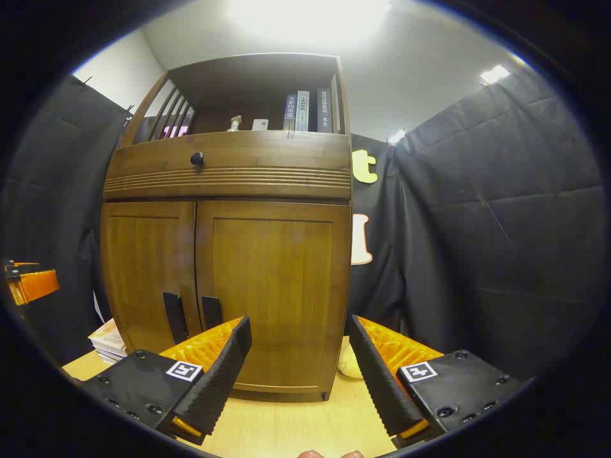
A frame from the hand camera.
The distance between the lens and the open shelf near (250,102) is 58 centimetres.
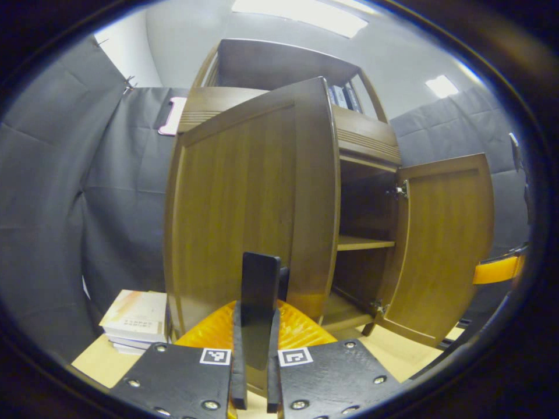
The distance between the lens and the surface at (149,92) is 76 centimetres.
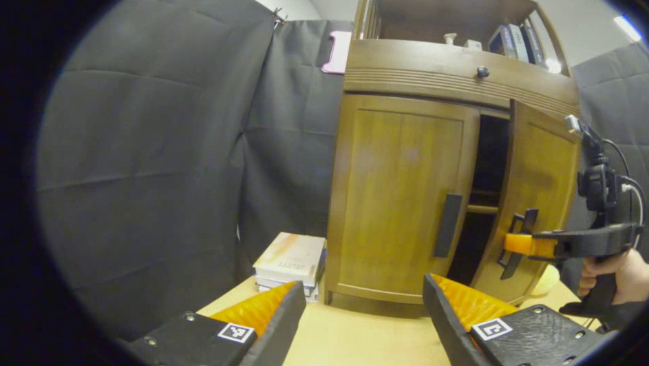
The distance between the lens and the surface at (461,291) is 9 centimetres.
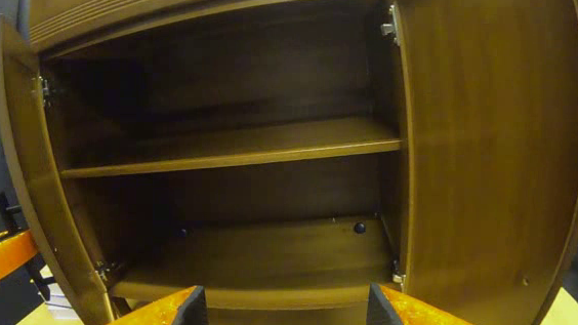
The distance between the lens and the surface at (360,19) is 54 centimetres.
